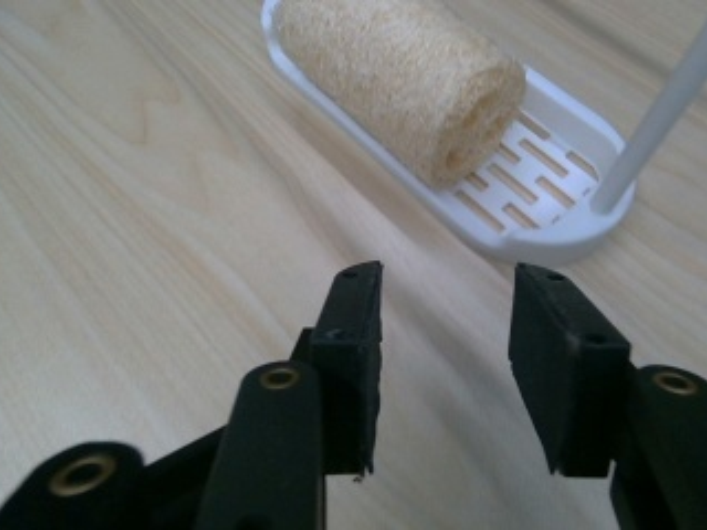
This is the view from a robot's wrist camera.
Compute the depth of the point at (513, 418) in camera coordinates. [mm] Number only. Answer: 136
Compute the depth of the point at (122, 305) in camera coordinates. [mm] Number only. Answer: 160
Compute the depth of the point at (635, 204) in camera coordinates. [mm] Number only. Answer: 165
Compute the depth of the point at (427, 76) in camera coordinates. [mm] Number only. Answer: 138
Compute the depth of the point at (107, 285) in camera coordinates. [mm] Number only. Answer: 164
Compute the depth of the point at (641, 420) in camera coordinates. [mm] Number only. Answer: 60
